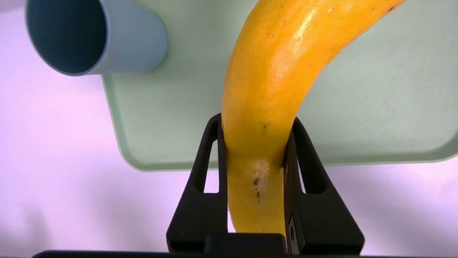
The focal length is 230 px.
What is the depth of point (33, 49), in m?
0.316
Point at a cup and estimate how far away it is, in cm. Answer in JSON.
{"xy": [97, 37], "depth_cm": 22.9}
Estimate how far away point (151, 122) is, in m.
0.297
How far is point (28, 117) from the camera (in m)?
0.346
